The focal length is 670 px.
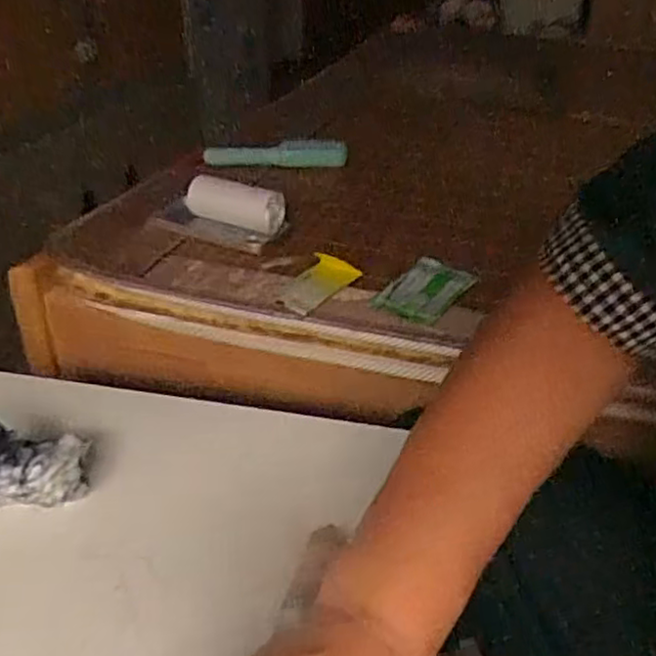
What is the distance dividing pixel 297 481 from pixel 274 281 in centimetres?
24.7

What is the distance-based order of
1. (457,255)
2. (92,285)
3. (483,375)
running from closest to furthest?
(483,375), (92,285), (457,255)

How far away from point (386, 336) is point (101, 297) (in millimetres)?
279

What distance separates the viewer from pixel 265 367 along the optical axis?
650 millimetres

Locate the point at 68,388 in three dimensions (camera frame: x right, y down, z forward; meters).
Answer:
(-0.186, 0.043, 0.525)

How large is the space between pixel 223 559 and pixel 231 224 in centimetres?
40.3

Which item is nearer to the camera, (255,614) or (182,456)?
(255,614)

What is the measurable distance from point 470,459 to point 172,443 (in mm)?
247

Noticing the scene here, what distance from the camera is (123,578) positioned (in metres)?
0.40

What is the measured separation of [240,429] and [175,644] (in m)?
0.15

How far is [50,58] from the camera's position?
0.60 metres

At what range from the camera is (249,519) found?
42.9 cm

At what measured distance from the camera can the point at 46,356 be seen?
719 mm

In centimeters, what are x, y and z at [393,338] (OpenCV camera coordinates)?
(6.0, 0.9, 59.9)

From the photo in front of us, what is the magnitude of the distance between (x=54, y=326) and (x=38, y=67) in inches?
9.48

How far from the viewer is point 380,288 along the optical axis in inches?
25.54

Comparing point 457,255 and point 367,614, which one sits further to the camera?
point 457,255

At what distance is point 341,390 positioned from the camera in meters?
0.64

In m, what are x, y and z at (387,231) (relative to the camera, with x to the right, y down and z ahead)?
(0.068, -0.108, 0.740)

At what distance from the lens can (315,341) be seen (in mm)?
625

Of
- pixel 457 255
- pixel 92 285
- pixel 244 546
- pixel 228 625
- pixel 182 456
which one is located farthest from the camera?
pixel 457 255

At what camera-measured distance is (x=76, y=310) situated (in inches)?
27.06

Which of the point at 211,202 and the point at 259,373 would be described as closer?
the point at 259,373
